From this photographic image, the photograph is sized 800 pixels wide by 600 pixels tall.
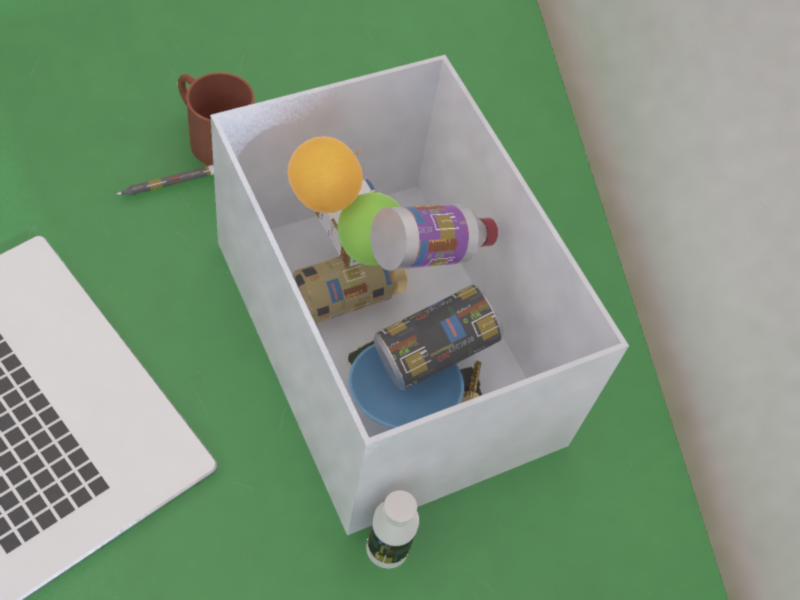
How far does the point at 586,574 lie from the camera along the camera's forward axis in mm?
1057

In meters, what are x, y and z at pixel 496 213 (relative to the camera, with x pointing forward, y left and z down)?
(1.105, -0.102, -0.091)

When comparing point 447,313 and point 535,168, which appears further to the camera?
point 535,168

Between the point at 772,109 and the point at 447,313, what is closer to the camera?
the point at 772,109

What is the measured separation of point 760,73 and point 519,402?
38.7 centimetres

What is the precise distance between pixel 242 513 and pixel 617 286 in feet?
1.695

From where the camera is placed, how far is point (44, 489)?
3.371 ft

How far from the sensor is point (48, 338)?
3.657 feet

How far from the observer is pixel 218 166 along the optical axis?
42.36 inches

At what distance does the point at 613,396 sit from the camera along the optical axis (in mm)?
1169

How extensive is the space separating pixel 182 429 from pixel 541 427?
1.200 feet

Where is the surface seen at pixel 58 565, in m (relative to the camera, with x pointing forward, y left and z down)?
(0.990, 0.323, 0.251)

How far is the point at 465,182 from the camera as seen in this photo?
115.4cm

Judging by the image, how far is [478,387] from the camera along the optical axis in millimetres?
1138

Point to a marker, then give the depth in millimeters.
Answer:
(168, 180), 1244 millimeters

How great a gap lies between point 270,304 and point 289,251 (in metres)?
0.182

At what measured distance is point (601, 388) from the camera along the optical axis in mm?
1014

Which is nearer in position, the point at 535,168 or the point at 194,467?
the point at 194,467
